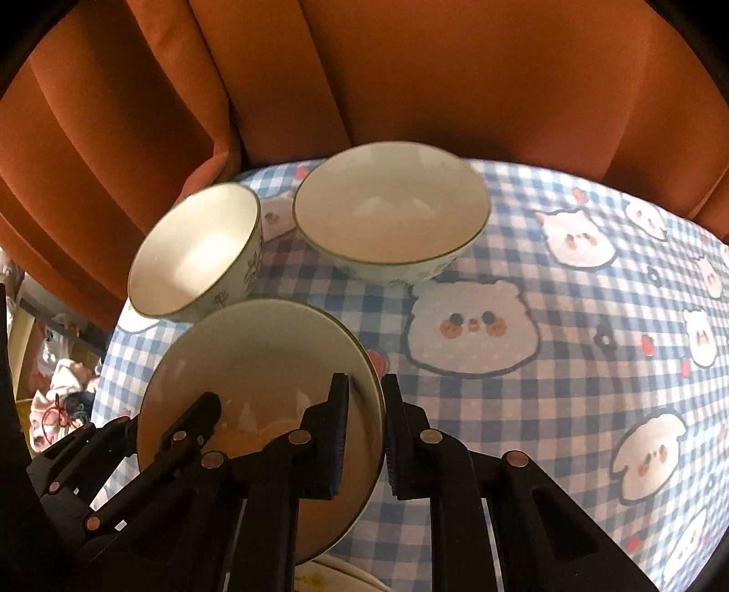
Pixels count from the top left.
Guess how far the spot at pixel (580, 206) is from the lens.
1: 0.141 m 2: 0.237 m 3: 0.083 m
2
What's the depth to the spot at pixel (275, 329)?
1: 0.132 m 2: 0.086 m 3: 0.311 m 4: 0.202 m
1
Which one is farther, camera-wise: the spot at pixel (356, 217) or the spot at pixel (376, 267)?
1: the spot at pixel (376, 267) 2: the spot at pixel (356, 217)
2
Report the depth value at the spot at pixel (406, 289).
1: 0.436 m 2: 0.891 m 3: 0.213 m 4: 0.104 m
3
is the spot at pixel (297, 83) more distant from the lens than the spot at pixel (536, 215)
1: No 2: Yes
1
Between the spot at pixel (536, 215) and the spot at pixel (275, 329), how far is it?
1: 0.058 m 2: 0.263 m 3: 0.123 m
2
